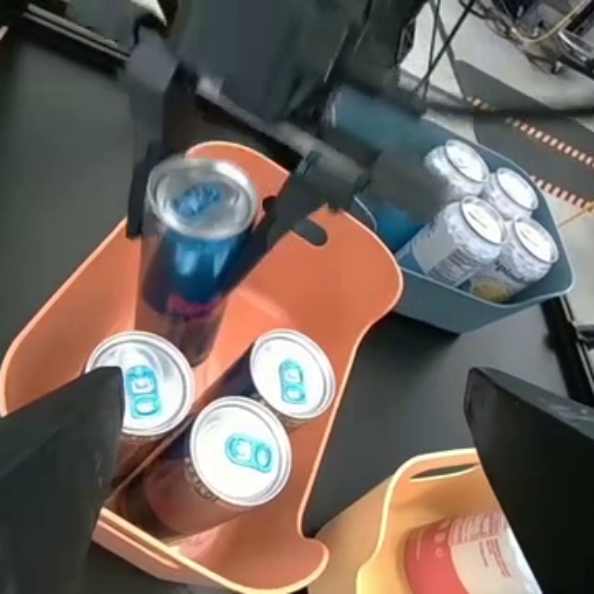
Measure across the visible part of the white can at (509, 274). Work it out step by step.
Physical size: about 8.4 cm
Endpoints: (491, 300), (543, 228)
Size in the image = sqrt((543 - 491)^2 + (300 - 228)^2) = 89 px
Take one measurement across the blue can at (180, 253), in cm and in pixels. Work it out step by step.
Physical size: about 4.2 cm
Endpoints: (142, 241), (228, 269)
Size in the image = sqrt((228 - 142)^2 + (269 - 241)^2) = 90 px
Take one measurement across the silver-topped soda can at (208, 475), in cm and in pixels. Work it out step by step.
Physical size: about 4.4 cm
Endpoints: (174, 441), (244, 511)
Size in the image = sqrt((244 - 174)^2 + (511 - 441)^2) = 99 px
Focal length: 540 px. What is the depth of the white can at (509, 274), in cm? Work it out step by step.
Distance = focal length * physical size / size in the image = 540 * 8.4 / 89 = 51.0 cm
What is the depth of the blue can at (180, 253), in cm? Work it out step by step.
Distance = focal length * physical size / size in the image = 540 * 4.2 / 90 = 25.2 cm
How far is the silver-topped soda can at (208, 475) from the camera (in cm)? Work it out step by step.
Distance = focal length * physical size / size in the image = 540 * 4.4 / 99 = 24.0 cm
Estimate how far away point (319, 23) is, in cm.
17.4
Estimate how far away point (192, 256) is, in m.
0.24
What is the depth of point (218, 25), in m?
0.19
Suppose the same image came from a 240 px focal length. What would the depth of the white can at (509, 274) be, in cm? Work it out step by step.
Distance = focal length * physical size / size in the image = 240 * 8.4 / 89 = 22.7 cm
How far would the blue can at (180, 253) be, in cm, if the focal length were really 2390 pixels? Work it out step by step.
Distance = focal length * physical size / size in the image = 2390 * 4.2 / 90 = 111.5 cm
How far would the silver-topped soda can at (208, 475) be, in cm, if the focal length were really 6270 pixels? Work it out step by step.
Distance = focal length * physical size / size in the image = 6270 * 4.4 / 99 = 278.7 cm
